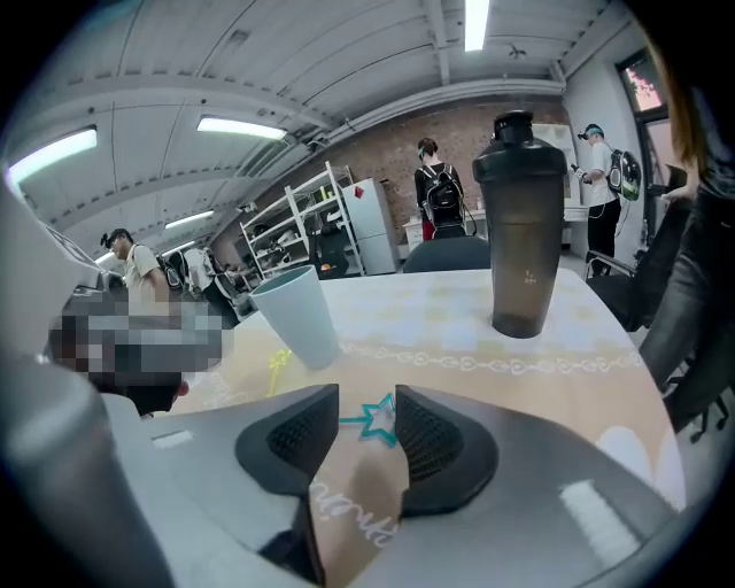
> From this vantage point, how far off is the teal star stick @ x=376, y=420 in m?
Estimated at 0.14 meters.
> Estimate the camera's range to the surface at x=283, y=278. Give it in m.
The depth is 0.22 meters.
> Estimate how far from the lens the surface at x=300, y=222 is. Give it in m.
Roughly 2.86 meters.
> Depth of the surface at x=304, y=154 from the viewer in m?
Roughly 2.62 meters from the viewpoint.
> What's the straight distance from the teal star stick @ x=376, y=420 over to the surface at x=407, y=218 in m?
It's about 3.11 meters.
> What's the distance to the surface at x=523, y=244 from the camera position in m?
Around 0.12 meters.
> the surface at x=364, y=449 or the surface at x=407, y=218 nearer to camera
The surface at x=364, y=449 is in front.
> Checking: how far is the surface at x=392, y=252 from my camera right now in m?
It's 2.71 meters away.
